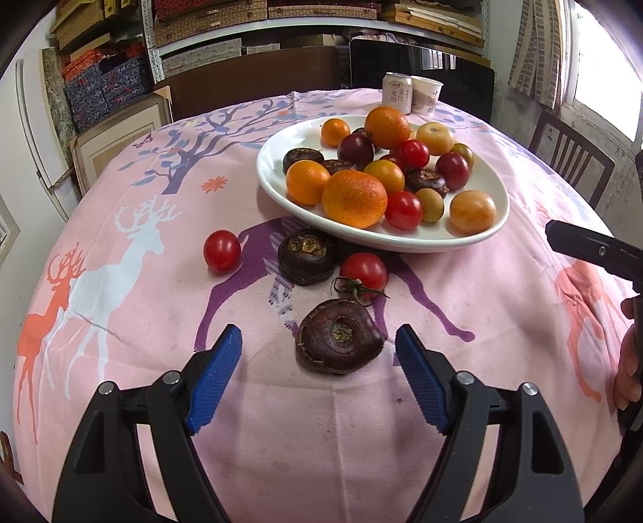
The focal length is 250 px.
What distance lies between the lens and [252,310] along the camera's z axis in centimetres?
15.6

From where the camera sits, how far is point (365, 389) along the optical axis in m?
0.120

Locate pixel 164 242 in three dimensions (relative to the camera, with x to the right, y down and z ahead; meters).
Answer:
(-0.142, -0.021, 0.197)

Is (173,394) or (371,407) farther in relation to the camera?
(371,407)

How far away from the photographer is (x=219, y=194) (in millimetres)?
242

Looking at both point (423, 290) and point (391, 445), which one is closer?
point (391, 445)

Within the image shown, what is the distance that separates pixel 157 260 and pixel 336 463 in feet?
0.660

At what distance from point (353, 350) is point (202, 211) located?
19.6 centimetres

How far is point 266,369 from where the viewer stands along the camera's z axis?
130 mm

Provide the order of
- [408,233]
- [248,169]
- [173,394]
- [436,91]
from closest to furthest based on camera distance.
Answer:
[173,394]
[408,233]
[248,169]
[436,91]

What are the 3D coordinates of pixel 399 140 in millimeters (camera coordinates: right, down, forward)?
(77, -118, 205)

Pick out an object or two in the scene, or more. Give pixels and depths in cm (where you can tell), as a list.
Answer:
- lone tomato (222, 250): 16.3 cm
- pink tablecloth (121, 225): 21.4 cm
- white plate (422, 241): 14.0 cm
- dark brown water chestnut (338, 336)
- paper cup (426, 95): 39.2 cm
- can (397, 93): 39.3 cm

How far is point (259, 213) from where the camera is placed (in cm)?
21.7

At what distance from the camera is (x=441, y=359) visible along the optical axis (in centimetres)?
8.3

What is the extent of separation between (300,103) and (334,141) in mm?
287

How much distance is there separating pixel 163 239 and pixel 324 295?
15.9cm

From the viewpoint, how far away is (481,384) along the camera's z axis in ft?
0.210

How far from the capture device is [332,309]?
0.430 ft
